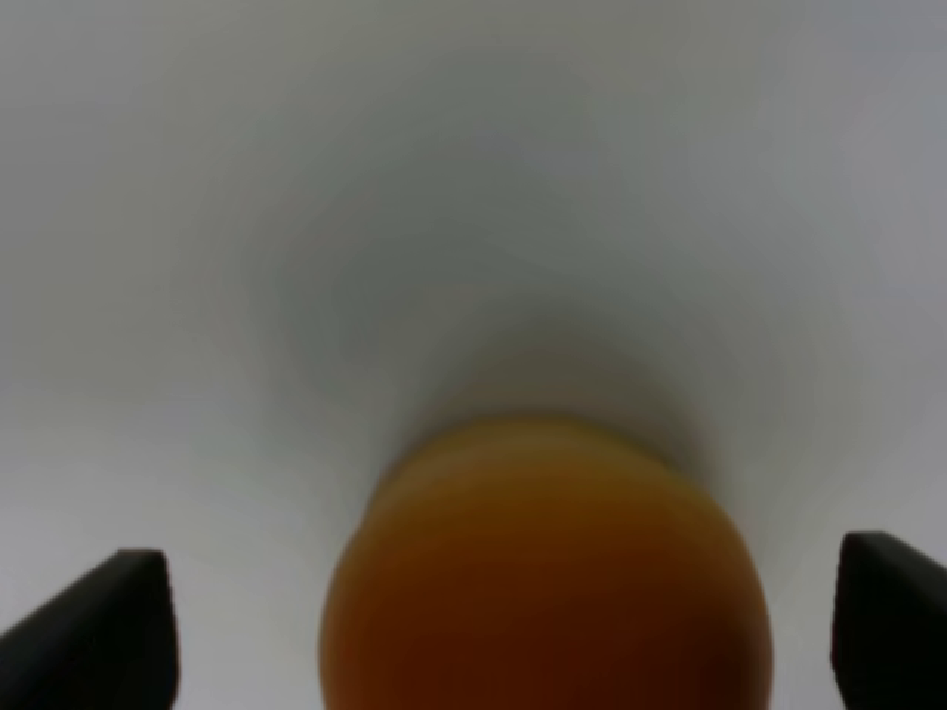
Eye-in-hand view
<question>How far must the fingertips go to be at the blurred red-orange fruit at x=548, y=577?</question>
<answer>About 0.7 centimeters from the blurred red-orange fruit at x=548, y=577.</answer>
